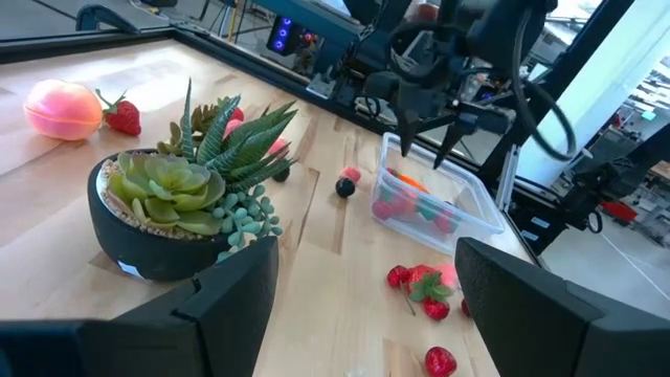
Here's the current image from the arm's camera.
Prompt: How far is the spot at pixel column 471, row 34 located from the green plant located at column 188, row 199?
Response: Roughly 0.288m.

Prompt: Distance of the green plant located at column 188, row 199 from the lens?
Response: Roughly 0.178m.

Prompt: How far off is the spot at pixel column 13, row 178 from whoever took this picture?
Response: Roughly 0.243m.

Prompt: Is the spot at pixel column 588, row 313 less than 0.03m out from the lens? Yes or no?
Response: No.

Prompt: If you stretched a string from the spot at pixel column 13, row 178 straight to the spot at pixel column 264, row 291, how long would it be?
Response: Roughly 0.266m.

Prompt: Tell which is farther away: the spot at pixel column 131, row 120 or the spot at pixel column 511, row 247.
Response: The spot at pixel column 511, row 247.

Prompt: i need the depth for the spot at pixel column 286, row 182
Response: Roughly 0.395m.

